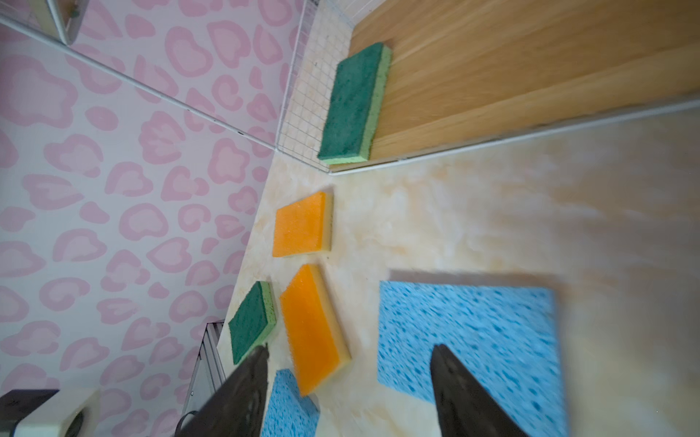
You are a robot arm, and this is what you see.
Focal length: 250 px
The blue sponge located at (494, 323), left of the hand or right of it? right
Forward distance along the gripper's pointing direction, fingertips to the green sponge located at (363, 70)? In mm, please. around 234 millimetres
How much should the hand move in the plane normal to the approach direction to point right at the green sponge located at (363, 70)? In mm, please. 20 millimetres to the right; 103 millimetres up
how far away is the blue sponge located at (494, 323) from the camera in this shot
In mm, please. around 148 millimetres
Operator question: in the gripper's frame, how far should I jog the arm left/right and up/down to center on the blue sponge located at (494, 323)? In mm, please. 90 millimetres to the right; 32 millimetres down
